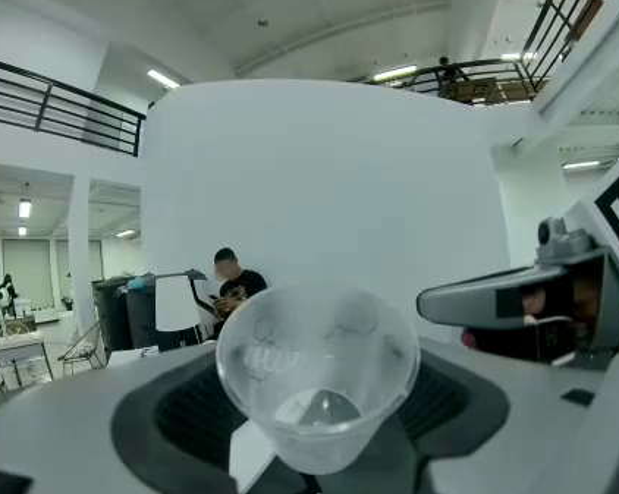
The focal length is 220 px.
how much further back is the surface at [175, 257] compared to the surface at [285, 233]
approximately 0.59 m
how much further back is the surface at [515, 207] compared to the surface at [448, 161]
approximately 1.80 m
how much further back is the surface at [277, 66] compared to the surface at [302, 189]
approximately 3.15 m
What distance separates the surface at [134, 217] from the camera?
approximately 5.12 m
